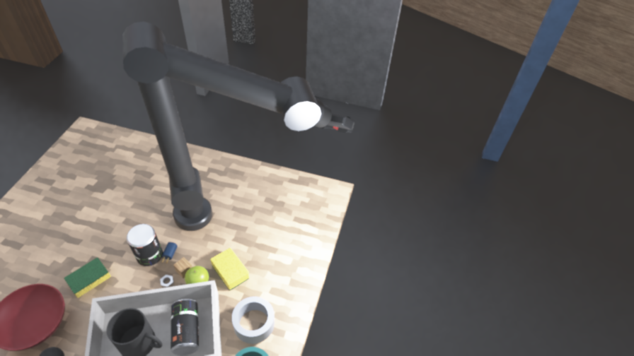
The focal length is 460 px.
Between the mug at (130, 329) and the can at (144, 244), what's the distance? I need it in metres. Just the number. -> 0.21
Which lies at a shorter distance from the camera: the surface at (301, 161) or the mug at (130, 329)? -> mug at (130, 329)
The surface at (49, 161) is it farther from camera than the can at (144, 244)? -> Yes.
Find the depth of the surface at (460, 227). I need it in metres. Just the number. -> 2.38
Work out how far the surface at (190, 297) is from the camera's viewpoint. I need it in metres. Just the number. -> 1.21
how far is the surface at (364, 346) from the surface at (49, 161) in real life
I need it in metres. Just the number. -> 1.41
